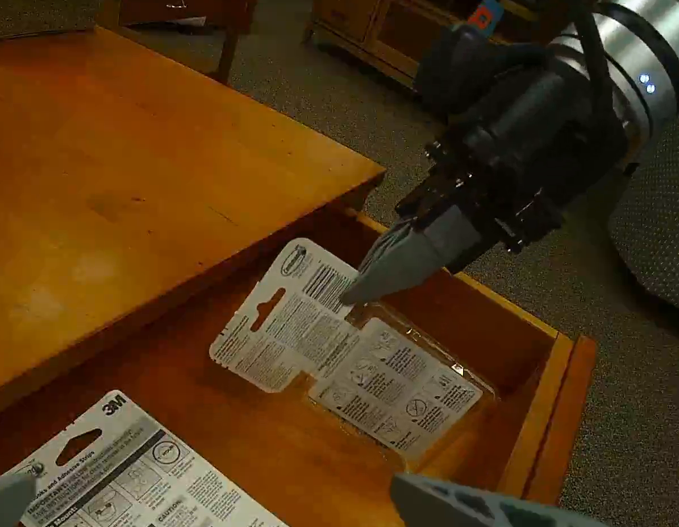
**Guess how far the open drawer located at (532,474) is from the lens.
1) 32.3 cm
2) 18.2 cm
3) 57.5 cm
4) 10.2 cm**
1)

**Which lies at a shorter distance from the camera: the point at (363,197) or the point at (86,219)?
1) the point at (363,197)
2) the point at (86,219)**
2)

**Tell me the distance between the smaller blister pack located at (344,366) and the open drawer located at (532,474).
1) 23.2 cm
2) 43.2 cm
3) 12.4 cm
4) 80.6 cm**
3)

